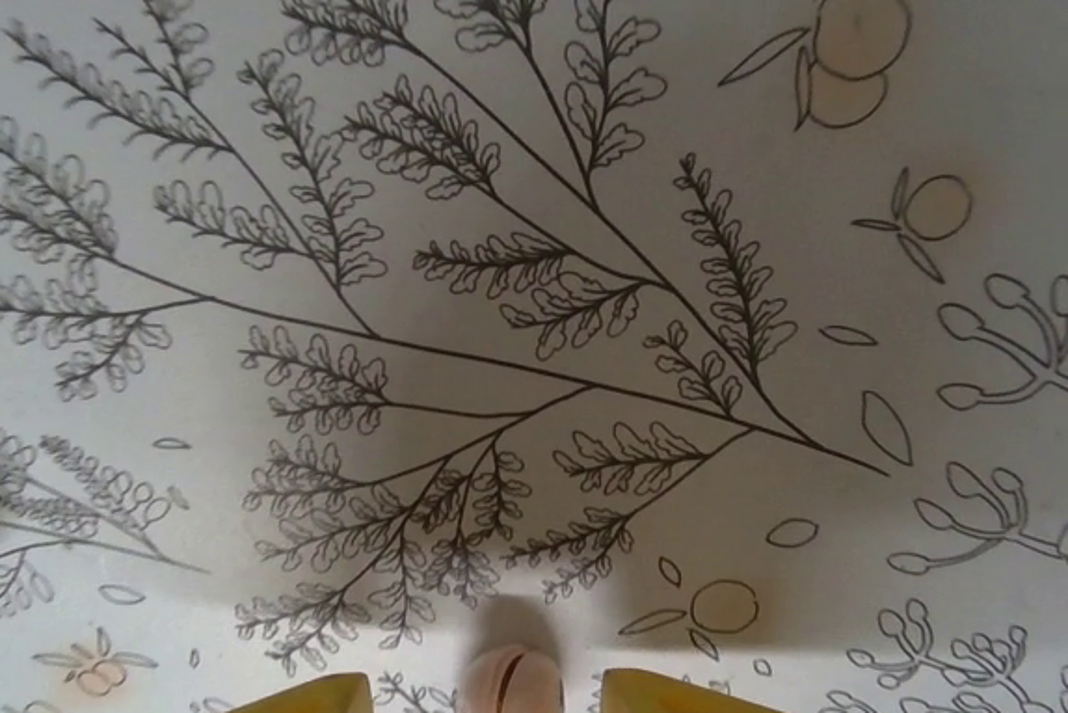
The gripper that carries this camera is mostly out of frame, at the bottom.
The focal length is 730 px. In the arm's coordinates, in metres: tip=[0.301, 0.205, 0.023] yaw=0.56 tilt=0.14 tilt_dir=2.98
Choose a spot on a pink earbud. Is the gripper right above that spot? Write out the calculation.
Pink earbud: pixel (508, 708)
Spot straight below the gripper: (488, 693)
Offset right in the picture ≈ 0.003 m
Offset up in the picture ≈ -0.001 m
Picture right, in the arm's axes = (cos(yaw), sin(yaw)) = (cos(0.56), sin(0.56)) = (0.847, 0.531)
Picture up, in the arm's axes = (-sin(yaw), cos(yaw)) = (-0.531, 0.847)
Move = offset right × picture right + offset up × picture up = 0.003 × (0.847, 0.531) + (-0.001) × (-0.531, 0.847) = (0.003, 0.001) m
Target = tip + move = (0.301, 0.205) + (0.003, 0.001) = (0.304, 0.206) m
Distance to move = √(0.003² + 0.001²) = 0.003 m
Lined up (within 0.02 m)? 0.003 < 0.02, so yes
